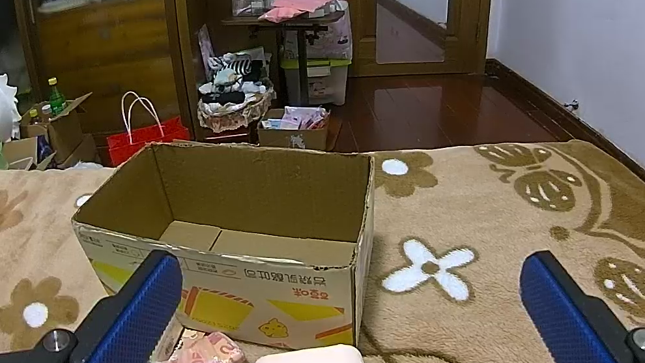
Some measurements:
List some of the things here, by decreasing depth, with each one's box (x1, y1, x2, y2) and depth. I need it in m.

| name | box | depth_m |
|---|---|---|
| clear plastic storage bin | [281, 59, 351, 106] | 1.702 |
| cardboard box | [257, 109, 330, 151] | 1.384 |
| cardboard box | [61, 134, 100, 169] | 1.204 |
| cardboard box | [21, 93, 91, 162] | 1.064 |
| red gift bag | [108, 91, 191, 166] | 0.931 |
| cardboard box | [3, 138, 55, 171] | 0.849 |
| cardboard box | [72, 143, 374, 349] | 0.408 |

